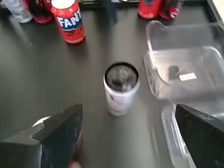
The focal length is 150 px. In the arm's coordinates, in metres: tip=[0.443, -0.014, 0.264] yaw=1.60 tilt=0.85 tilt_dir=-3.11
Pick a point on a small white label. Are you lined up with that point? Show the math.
Small white label: pixel (187, 76)
Spot straight below the gripper: (119, 148)
Offset right in the picture ≈ 0.189 m
Offset up in the picture ≈ 0.184 m
Picture right, in the arm's axes = (cos(yaw), sin(yaw)) = (cos(1.60), sin(1.60)) = (-0.029, 1.000)
Picture up, in the arm's axes = (-sin(yaw), cos(yaw)) = (-1.000, -0.029)
Move = offset right · picture right + offset up · picture up = 0.189 · (-0.029, 1.000) + 0.184 · (-1.000, -0.029) = (-0.189, 0.184) m
New position = tip + move = (0.443, -0.014) + (-0.189, 0.184) = (0.254, 0.170) m
Length of the move = √((-0.189)² + 0.184²) = 0.264 m
Lined up (within 0.02 m)? 0.264 ≥ 0.02, so no
